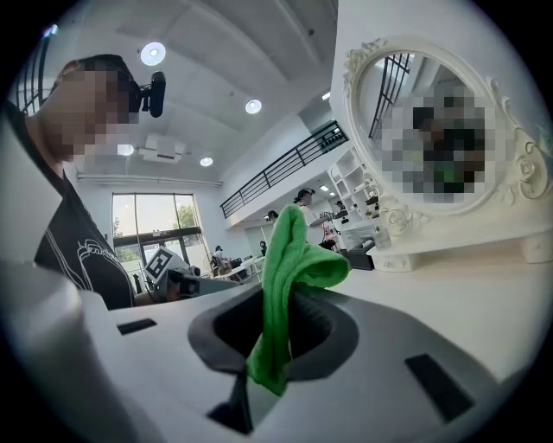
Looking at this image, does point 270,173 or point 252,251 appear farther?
point 252,251

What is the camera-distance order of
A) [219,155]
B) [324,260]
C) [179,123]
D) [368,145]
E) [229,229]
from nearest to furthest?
1. [324,260]
2. [368,145]
3. [179,123]
4. [219,155]
5. [229,229]

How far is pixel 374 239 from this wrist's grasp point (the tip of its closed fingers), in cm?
54.4

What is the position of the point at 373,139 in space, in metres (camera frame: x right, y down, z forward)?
(0.428, -0.346, 0.435)

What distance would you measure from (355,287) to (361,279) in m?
0.058

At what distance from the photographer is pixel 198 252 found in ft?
15.912

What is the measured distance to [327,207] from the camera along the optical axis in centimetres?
497.4

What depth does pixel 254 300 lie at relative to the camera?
0.082 m

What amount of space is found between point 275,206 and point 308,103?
3.867 metres

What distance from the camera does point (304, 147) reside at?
12.473ft

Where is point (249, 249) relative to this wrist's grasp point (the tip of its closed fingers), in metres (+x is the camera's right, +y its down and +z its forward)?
(-1.259, 1.425, 6.098)

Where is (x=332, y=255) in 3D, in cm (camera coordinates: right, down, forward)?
(4.7, 3.0, 10.1)

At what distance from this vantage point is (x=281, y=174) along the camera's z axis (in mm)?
4206

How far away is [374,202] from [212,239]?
5.654m

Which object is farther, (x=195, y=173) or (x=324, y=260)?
(x=195, y=173)

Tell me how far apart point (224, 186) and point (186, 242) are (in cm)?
300.5

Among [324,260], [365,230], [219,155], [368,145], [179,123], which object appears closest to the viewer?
[324,260]

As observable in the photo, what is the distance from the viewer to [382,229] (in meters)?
0.431

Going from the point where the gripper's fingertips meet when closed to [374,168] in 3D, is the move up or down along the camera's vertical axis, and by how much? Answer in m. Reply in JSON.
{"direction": "up", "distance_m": 0.264}

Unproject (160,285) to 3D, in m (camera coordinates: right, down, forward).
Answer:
(-0.223, 0.128, 0.189)

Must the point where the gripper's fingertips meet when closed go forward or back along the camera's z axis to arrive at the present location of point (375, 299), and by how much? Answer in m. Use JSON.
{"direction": "forward", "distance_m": 0.203}

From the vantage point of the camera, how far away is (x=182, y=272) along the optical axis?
20.7cm

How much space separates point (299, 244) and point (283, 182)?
4.320 metres

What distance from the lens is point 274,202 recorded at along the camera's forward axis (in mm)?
4588

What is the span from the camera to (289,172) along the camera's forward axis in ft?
13.670

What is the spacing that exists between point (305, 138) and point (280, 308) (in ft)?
15.200

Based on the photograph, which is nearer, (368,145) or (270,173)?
(368,145)
